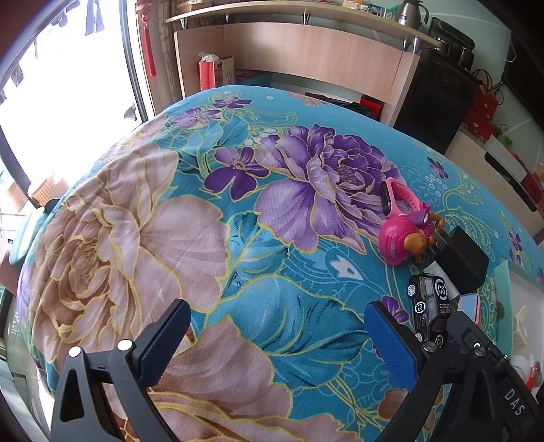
How distant is the floral blanket near (153, 221) from the surface at (372, 174), in mm? Answer in JSON.
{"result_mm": 248}
Give the depth of the surface at (293, 207) relative to the camera. (in mm) Answer in JSON.
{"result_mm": 189}
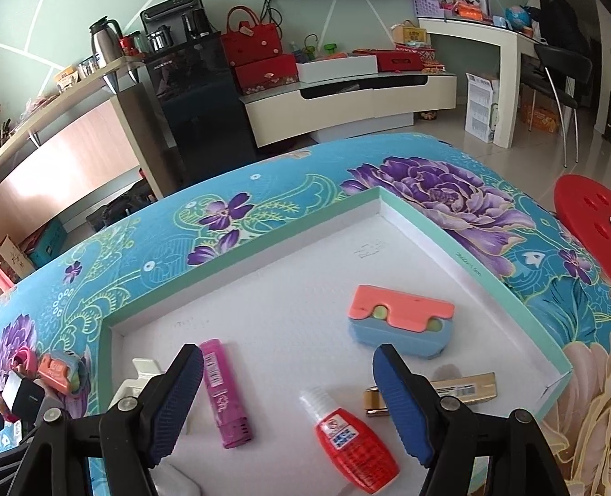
How distant is the red correction-fluid bottle near (353, 449) from the white tray near (494, 285), in mm? Answer in JSON.
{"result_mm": 143}
Give the depth of the red correction-fluid bottle near (353, 449) relative to the camera. (in mm) Answer in JSON.
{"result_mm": 113}
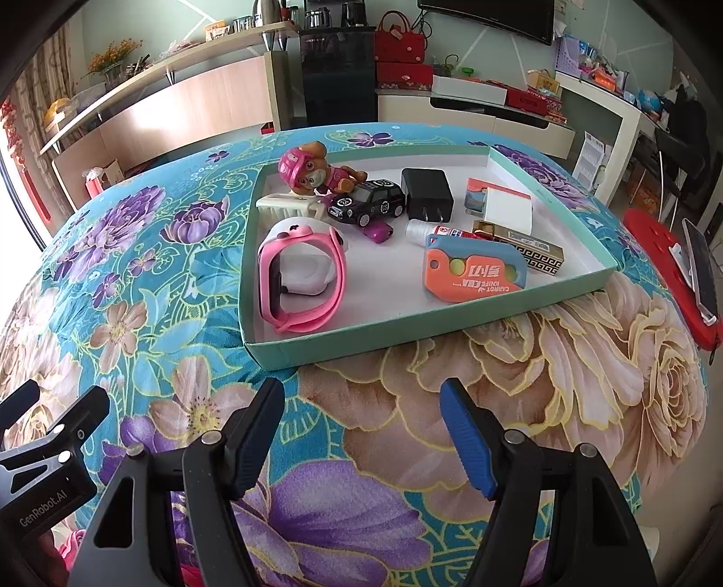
How distant is the flowered blanket near (519, 361) from the black toy car near (368, 203), in mm? Answer in JSON.
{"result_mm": 156}
Give the depth of the black charger near (427, 192) relative to the camera. (in mm) Answer in JSON.
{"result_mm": 220}
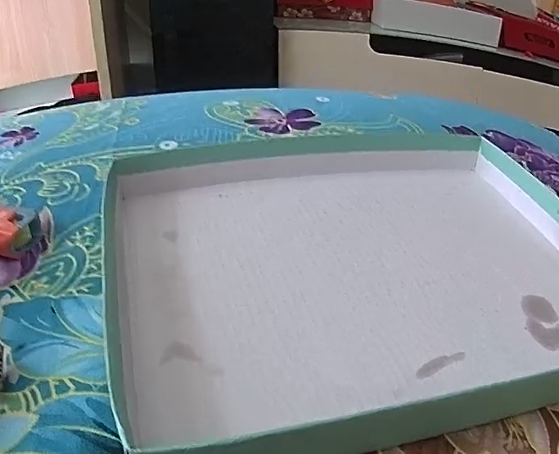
How distant is the surface at (331, 24) from the shallow teal box lid near (380, 438), in mm? Answer in JSON.
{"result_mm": 1450}
Give the depth of the surface at (486, 219) relative to the camera. (in mm) Answer in JSON.
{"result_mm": 337}
